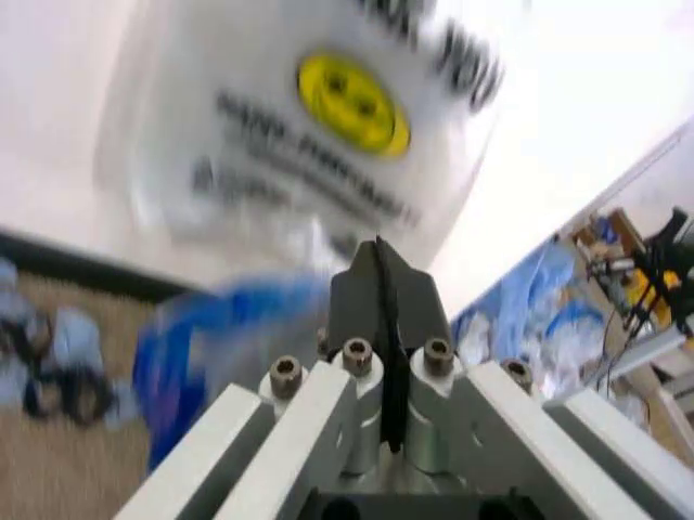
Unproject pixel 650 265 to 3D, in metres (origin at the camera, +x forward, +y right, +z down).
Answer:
(2.867, 2.509, 0.017)

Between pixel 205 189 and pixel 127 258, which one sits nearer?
pixel 205 189

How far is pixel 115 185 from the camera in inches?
12.38

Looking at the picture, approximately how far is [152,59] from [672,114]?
2.253 ft

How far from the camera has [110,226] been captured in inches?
16.62

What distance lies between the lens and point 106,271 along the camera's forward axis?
458 millimetres

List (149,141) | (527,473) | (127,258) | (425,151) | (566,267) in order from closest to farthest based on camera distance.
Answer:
(527,473), (149,141), (425,151), (127,258), (566,267)

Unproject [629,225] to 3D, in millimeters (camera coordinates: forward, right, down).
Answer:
(3208, 2619, -258)

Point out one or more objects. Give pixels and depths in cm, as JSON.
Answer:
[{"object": "garbage bag", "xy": [324, 119], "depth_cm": 35.3}]

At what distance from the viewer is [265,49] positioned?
0.973ft

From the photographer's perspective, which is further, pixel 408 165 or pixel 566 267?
pixel 566 267

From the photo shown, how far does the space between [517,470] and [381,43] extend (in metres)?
0.300

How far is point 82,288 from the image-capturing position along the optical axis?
46.0 cm

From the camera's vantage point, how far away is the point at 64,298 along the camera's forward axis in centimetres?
44.1

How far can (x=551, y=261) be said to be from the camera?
3.520ft

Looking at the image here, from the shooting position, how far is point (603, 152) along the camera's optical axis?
54.1 cm

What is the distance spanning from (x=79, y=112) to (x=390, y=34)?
11.78 inches

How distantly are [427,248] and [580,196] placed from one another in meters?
0.341
